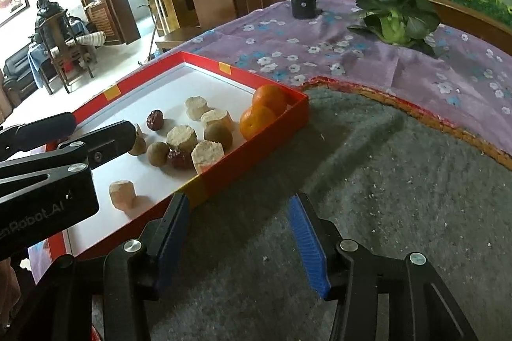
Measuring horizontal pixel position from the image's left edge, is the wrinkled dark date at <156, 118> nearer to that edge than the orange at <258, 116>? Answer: yes
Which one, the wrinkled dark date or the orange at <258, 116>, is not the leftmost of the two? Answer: the orange
